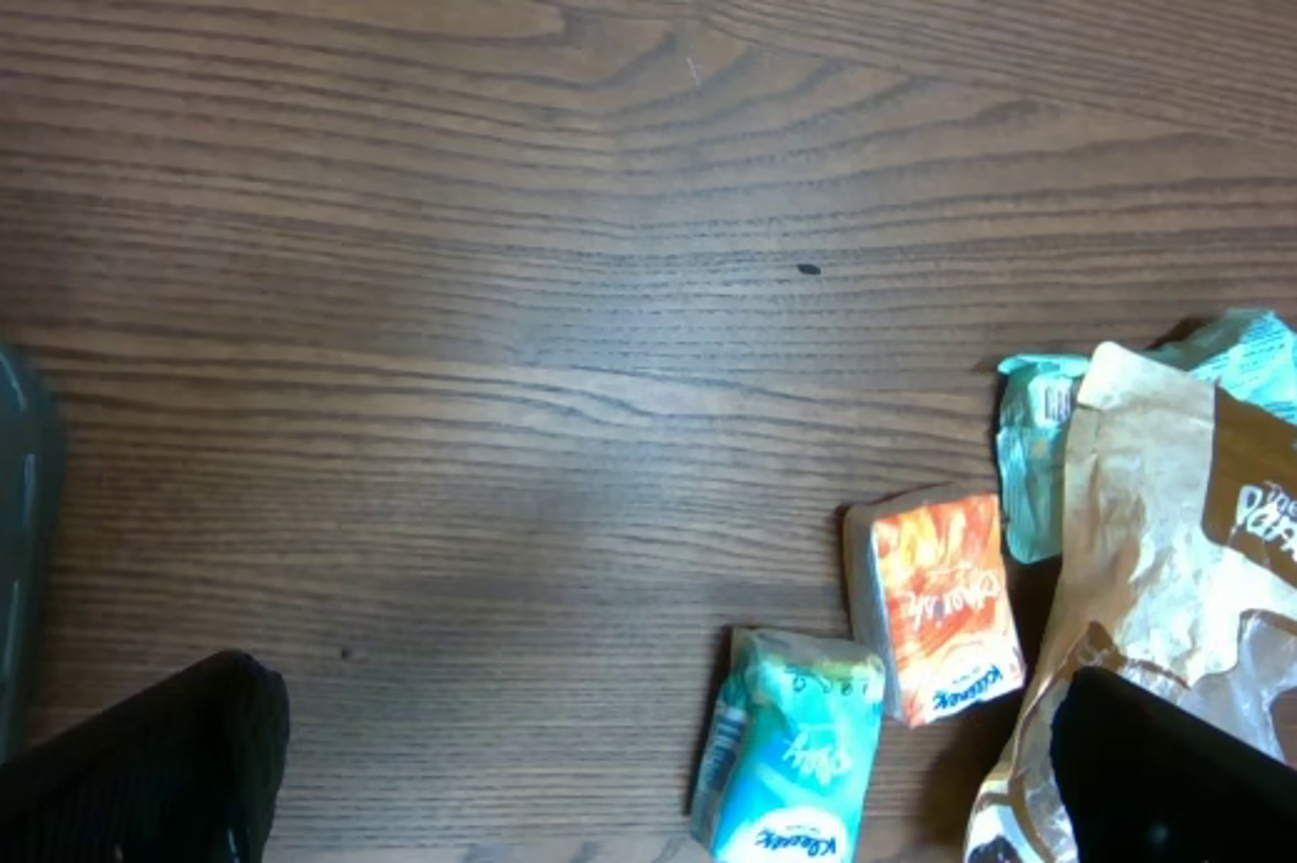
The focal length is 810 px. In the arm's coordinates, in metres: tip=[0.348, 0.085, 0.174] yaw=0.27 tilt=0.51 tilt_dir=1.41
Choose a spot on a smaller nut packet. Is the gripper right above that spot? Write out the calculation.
Smaller nut packet: pixel (924, 562)
Spot straight below the gripper: (537, 519)
Error right in the picture ≈ 0.129 m
Error up in the picture ≈ -0.014 m
Picture right, in the arm's axes = (cos(yaw), sin(yaw)) = (cos(0.27), sin(0.27)) = (0.964, 0.267)
Picture up, in the arm's axes = (-sin(yaw), cos(yaw)) = (-0.267, 0.964)
Move = error right * picture right + error up * picture up = 0.129 * (0.964, 0.267) + (-0.014) * (-0.267, 0.964) = (0.128, 0.021) m
New position = tip + move = (0.348, 0.085) + (0.128, 0.021) = (0.476, 0.106) m
Distance to move = sqrt(0.128^2 + 0.021^2) = 0.130 m
Lined up (within 0.02 m)? 0.130 >= 0.02, so no
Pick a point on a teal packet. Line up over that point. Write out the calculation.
Teal packet: pixel (796, 722)
Spot straight below the gripper: (537, 519)
Error right in the picture ≈ 0.080 m
Error up in the picture ≈ -0.063 m
Picture right, in the arm's axes = (cos(yaw), sin(yaw)) = (cos(0.27), sin(0.27)) = (0.964, 0.267)
Picture up, in the arm's axes = (-sin(yaw), cos(yaw)) = (-0.267, 0.964)
Move = error right * picture right + error up * picture up = 0.080 * (0.964, 0.267) + (-0.063) * (-0.267, 0.964) = (0.094, -0.039) m
New position = tip + move = (0.348, 0.085) + (0.094, -0.039) = (0.442, 0.046) m
Distance to move = sqrt(0.094^2 + (-0.039)^2) = 0.102 m
Already lined up (within 0.02 m)? 0.102 >= 0.02, so no
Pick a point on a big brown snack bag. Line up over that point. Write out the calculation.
Big brown snack bag: pixel (1263, 567)
Spot straight below the gripper: (537, 519)
Error right in the picture ≈ 0.225 m
Error up in the picture ≈ -0.012 m
Picture right, in the arm's axes = (cos(yaw), sin(yaw)) = (cos(0.27), sin(0.27)) = (0.964, 0.267)
Picture up, in the arm's axes = (-sin(yaw), cos(yaw)) = (-0.267, 0.964)
Move = error right * picture right + error up * picture up = 0.225 * (0.964, 0.267) + (-0.012) * (-0.267, 0.964) = (0.220, 0.049) m
New position = tip + move = (0.348, 0.085) + (0.220, 0.049) = (0.568, 0.134) m
Distance to move = sqrt(0.220^2 + 0.049^2) = 0.225 m
Already lined up (within 0.02 m)? 0.225 >= 0.02, so no
